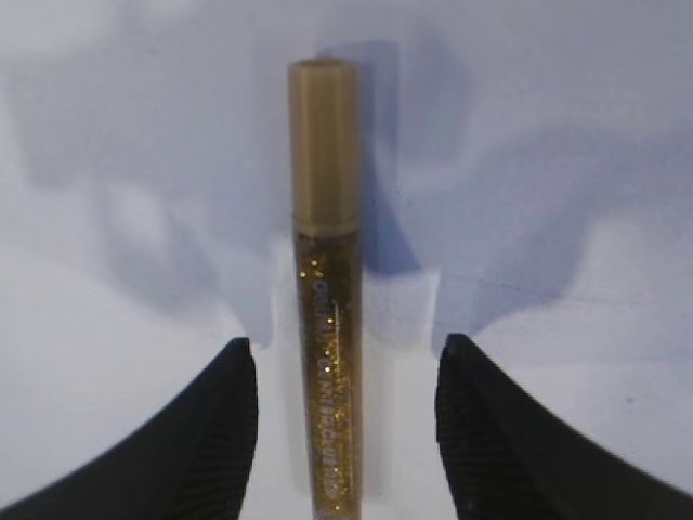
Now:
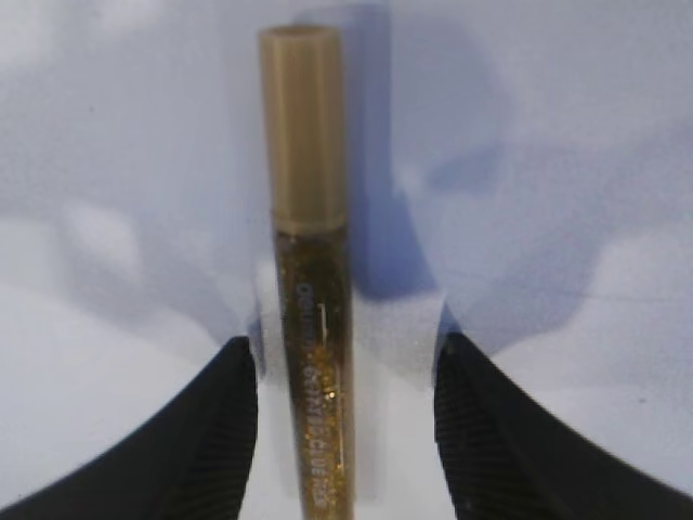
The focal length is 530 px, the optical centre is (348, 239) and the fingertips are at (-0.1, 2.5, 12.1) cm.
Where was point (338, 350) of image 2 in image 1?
[349, 345]
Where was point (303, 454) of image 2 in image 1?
[315, 443]
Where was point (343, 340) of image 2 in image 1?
[353, 335]
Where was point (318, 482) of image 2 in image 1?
[329, 472]
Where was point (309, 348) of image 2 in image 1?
[323, 341]
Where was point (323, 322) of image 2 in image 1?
[336, 316]
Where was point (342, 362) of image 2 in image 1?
[352, 356]
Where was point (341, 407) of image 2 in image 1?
[351, 399]
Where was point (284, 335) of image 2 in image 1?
[300, 327]
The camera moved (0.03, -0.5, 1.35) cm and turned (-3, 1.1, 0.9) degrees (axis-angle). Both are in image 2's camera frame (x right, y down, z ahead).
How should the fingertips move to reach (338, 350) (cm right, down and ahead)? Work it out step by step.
In image 1: (349, 345)
Lens distortion: small
With the camera's turn undone = (349, 345) rotated by (3, -1.1, -0.9) degrees = (340, 316)
Shift in y = 316 - 350 = -34 px
Pixels from centre = 316 - 239 = 77 px
Depth = (focal length * move down - pixels from centre * move ahead) / shift = (530 * (-0.5) - 77 * 1.35) / (-34) = (-265 - 103.95) / (-34) = -368.95 / (-34) = 10.9 cm
Right of the camera = (x - centre x) * depth / focal length = (338 - 348) * 10.9 / 530 = -0.2 cm
Down from the camera = (y - centre y) * depth / focal length = (350 - 239) * 10.9 / 530 = 2.3 cm
From the fingertips = (right, down, depth) - fingertips = (-0.2, 2.3, 10.9) - (-0.1, 2.5, 12.1) = (-0.1, -0.2, -1.2) cm
Between the fingers? yes
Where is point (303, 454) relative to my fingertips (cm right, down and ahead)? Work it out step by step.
In image 1: (315, 443)
Lens distortion: small
With the camera's turn undone = (315, 443) rotated by (3, -1.1, -0.9) degrees = (308, 413)
Shift in y = 413 - 454 = -41 px
Pixels from centre = 413 - 239 = 174 px
Depth = (focal length * move down - pixels from centre * move ahead) / shift = (530 * (-0.5) - 174 * 1.35) / (-41) = (-265 - 234.9) / (-41) = -499.9 / (-41) = 12.2 cm
Right of the camera = (x - centre x) * depth / focal length = (303 - 348) * 12.2 / 530 = -1.0 cm
Down from the camera = (y - centre y) * depth / focal length = (454 - 239) * 12.2 / 530 = 4.9 cm
From the fingertips = (right, down, depth) - fingertips = (-1.0, 4.9, 12.2) - (-0.1, 2.5, 12.1) = (-0.9, 2.4, 0.1) cm
Between the fingers? no
